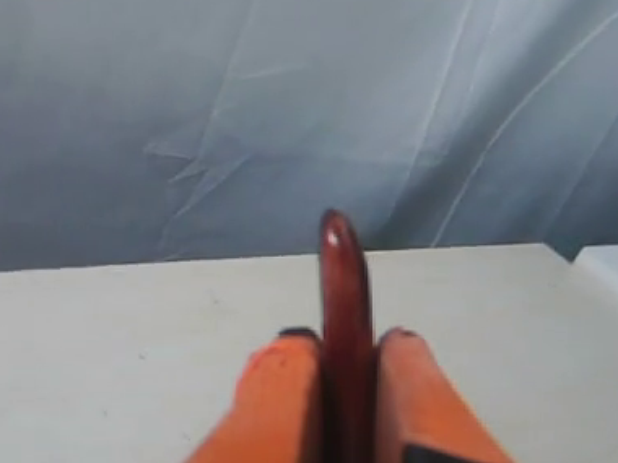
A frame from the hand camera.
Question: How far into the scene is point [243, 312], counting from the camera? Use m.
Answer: 0.470 metres

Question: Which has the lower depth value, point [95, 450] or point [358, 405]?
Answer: Point [358, 405]

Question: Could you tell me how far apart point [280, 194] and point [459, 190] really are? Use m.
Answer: 0.216 metres

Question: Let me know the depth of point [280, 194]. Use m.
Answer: 0.658 metres

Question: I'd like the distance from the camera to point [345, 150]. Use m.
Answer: 0.665 metres

